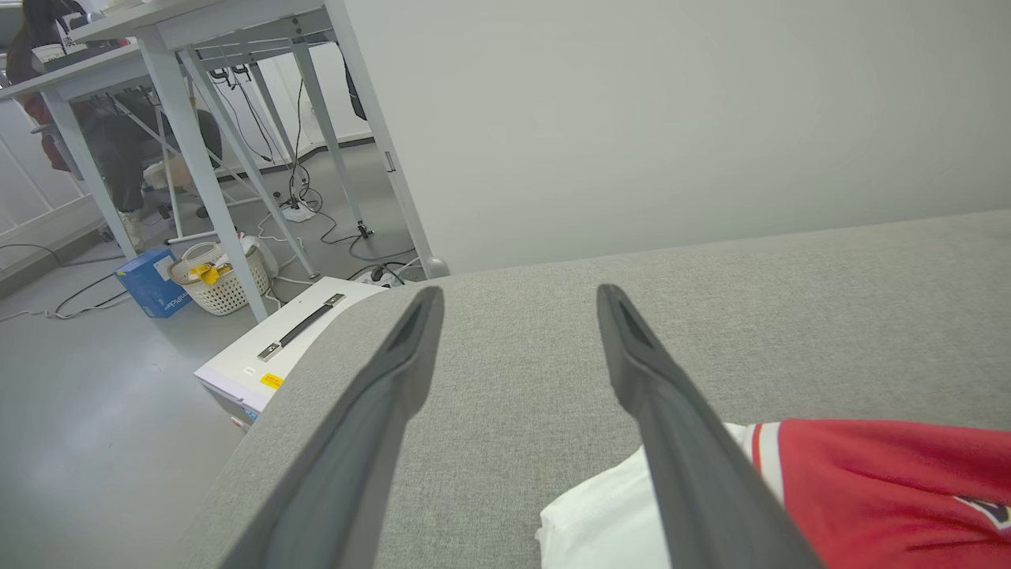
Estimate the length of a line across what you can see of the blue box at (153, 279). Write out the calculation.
Actual size ≈ 19.8 cm
Opposite edges: (138, 256), (175, 312)
Size in the image = sqrt((175 - 138)^2 + (312 - 256)^2) = 67 px
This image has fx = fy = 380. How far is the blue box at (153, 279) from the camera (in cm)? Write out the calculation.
Distance from the camera = focal length * actual size / size in the image = 380 * 19.8 / 67 = 112.3 cm
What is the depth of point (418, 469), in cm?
23.9
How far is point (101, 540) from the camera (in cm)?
60.8
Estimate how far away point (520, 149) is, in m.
0.564
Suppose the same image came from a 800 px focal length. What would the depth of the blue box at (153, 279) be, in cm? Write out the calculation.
Distance from the camera = focal length * actual size / size in the image = 800 * 19.8 / 67 = 236.4 cm
